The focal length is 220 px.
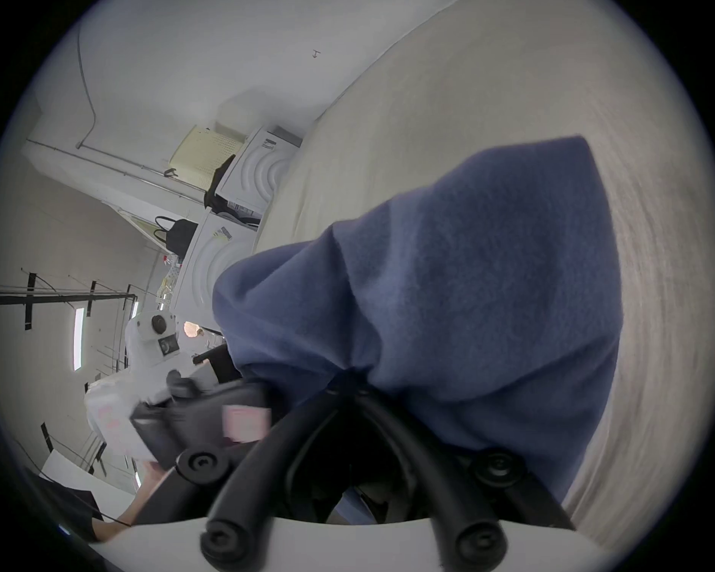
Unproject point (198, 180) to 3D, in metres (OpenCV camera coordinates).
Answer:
(-1.122, -0.744, 1.127)

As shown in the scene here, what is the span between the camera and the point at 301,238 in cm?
29.1

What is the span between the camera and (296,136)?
1.24 meters

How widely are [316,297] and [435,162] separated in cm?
10.6

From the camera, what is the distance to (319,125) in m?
0.76

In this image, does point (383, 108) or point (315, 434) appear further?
point (383, 108)

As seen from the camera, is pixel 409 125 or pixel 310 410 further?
pixel 409 125

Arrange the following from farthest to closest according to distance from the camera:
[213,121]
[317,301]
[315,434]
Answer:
[213,121], [317,301], [315,434]

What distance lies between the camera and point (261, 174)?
105.7 cm

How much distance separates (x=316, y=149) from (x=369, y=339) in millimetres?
560

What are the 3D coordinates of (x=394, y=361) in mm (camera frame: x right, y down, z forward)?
(14, 29, 79)

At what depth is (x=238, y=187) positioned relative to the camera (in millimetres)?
980

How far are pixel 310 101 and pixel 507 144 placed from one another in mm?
1370

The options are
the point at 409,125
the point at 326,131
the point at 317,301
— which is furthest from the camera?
the point at 326,131

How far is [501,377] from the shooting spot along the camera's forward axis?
58 mm

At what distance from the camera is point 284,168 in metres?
1.14

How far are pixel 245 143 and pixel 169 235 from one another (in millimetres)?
692

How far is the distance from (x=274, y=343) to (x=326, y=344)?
29 millimetres

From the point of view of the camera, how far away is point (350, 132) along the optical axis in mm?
284

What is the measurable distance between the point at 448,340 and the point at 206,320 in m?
1.14

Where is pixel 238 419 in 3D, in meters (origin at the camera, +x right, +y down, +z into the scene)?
(-0.059, 0.066, 0.083)

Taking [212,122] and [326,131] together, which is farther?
[212,122]

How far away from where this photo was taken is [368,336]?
0.294 feet
